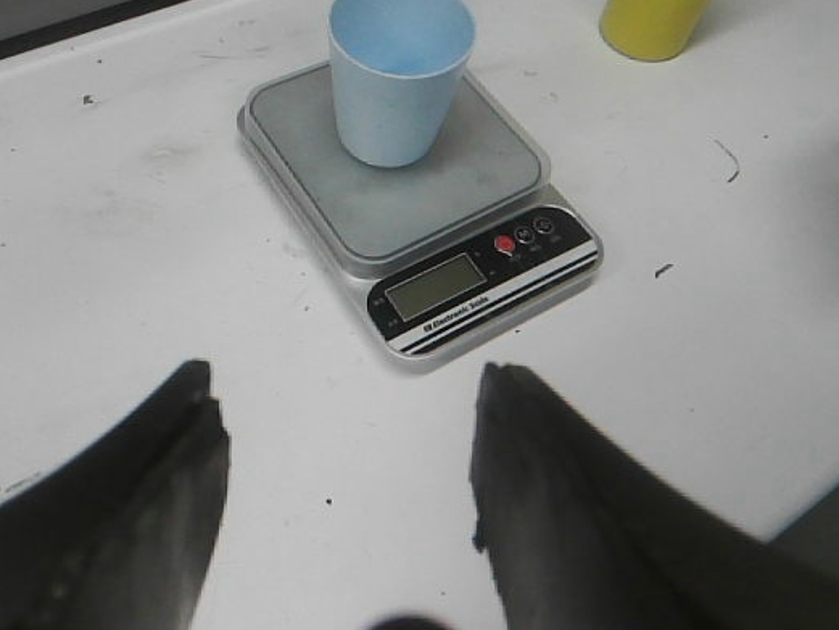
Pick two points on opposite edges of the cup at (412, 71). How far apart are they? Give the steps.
Actual size ≈ 6.4 cm
Edges: (332, 71), (462, 71)
Apparent size = 462 - 332 = 130 px
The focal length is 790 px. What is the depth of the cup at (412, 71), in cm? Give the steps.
Distance = focal length × actual size / apparent size = 790 × 6.4 / 130 = 38.9 cm
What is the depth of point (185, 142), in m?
0.496
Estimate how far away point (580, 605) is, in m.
0.083
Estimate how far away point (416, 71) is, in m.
0.448
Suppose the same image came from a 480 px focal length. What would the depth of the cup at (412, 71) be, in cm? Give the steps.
Distance = focal length × actual size / apparent size = 480 × 6.4 / 130 = 23.6 cm
